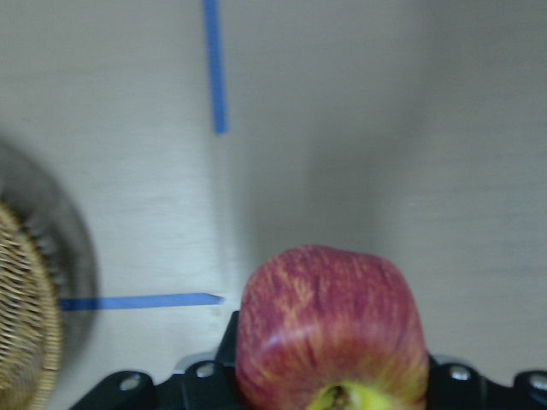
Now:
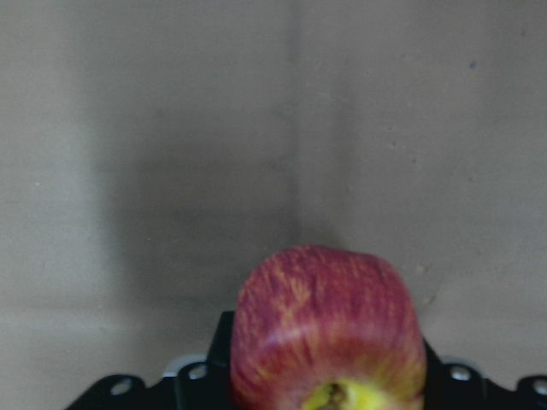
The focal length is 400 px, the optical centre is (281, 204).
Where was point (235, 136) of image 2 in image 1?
out of view
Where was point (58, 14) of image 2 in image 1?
[506, 84]
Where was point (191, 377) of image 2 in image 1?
on the gripper
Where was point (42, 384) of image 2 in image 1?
[446, 311]
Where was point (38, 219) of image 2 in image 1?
[469, 201]
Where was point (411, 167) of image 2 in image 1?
out of view
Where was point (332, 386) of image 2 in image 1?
moved
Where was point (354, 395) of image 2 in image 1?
moved
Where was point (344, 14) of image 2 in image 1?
out of view
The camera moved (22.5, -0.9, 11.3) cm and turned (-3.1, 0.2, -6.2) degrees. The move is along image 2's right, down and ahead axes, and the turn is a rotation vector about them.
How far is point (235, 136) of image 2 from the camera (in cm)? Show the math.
Same point in image 1: out of view, so can't triangulate
Depth by eye: about 14.4 cm
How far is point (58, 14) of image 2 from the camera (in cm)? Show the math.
Same point in image 1: (506, 84)
Lens distortion: small
With the camera's turn undone = (506, 84) rotated by (3.1, -0.2, 6.2) degrees = (521, 86)
Shift in x = 521 - 58 = 463 px
Pixels from centre = 521 - 281 = 240 px
Depth = (focal length * move right - pixels from centre * move ahead) / shift = (400 * 22.5 - 240 * 11.3) / 463 = (9000 - 2712) / 463 = 6288 / 463 = 13.6 cm
